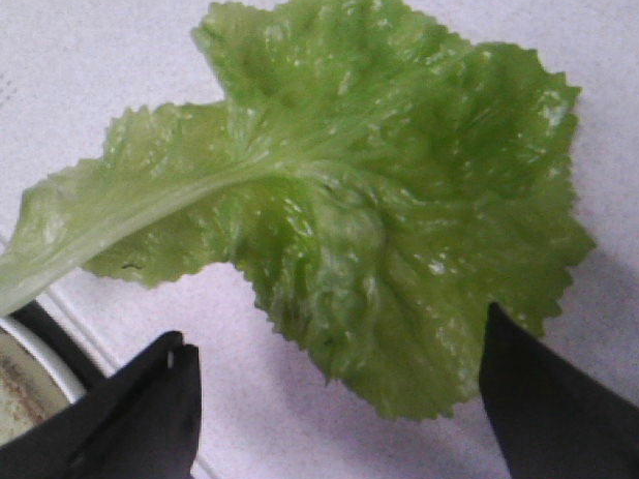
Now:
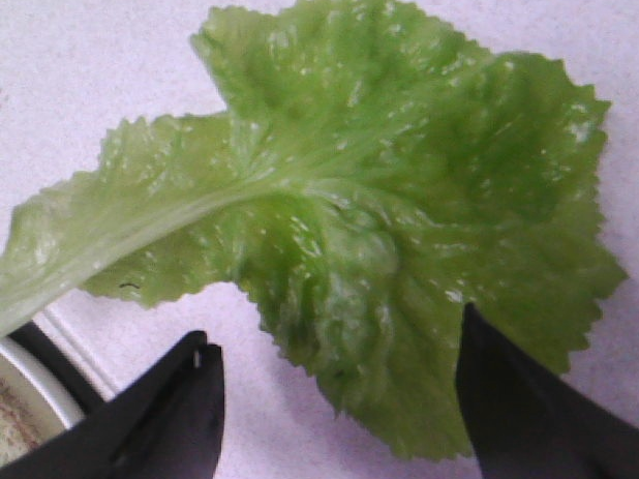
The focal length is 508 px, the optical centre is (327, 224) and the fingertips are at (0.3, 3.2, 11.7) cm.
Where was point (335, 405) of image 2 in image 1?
[325, 371]
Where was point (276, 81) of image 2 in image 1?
[271, 71]
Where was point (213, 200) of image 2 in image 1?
[211, 182]
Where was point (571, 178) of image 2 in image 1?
[545, 159]
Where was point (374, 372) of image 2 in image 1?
[361, 337]
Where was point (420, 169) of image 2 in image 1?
[405, 151]
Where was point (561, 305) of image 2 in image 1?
[535, 274]
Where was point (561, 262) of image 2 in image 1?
[535, 234]
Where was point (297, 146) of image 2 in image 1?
[290, 131]
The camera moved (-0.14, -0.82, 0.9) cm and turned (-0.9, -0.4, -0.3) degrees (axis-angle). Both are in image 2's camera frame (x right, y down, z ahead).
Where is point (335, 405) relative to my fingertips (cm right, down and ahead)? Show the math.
In image 1: (325, 371)
Lens distortion: small
Without the rotation = (325, 371) rotated by (0.9, 0.4, 0.3) degrees = (328, 362)
Parallax in y = 362 - 405 = -43 px
Pixels from centre = 362 - 224 = 138 px
Depth = (focal length * move down - pixels from centre * move ahead) / parallax = (508 * (-0.82) - 138 * 0.9) / (-43) = (-416.56 - 124.2) / (-43) = -540.76 / (-43) = 12.6 cm
Right of the camera = (x - centre x) * depth / focal length = (335 - 327) * 12.6 / 508 = 0.2 cm
Down from the camera = (y - centre y) * depth / focal length = (405 - 224) * 12.6 / 508 = 4.5 cm
From the fingertips = (right, down, depth) - fingertips = (0.2, 4.5, 12.6) - (0.3, 3.2, 11.7) = (-0.1, 1.3, 0.9) cm
Between the fingers? maybe
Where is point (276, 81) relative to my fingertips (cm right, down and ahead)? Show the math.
In image 1: (271, 71)
Lens distortion: small
Without the rotation = (271, 71) rotated by (0.9, 0.4, 0.3) degrees = (275, 62)
Parallax in y = 62 - 81 = -19 px
Pixels from centre = 62 - 224 = -162 px
Depth = (focal length * move down - pixels from centre * move ahead) / parallax = (508 * (-0.82) - (-162) * 0.9) / (-19) = (-416.56 - (-145.8)) / (-19) = -270.76 / (-19) = 14.3 cm
Right of the camera = (x - centre x) * depth / focal length = (276 - 327) * 14.3 / 508 = -1.4 cm
Down from the camera = (y - centre y) * depth / focal length = (81 - 224) * 14.3 / 508 = -4.0 cm
From the fingertips = (right, down, depth) - fingertips = (-1.4, -4.0, 14.3) - (0.3, 3.2, 11.7) = (-1.7, -7.2, 2.6) cm
Between the fingers? no
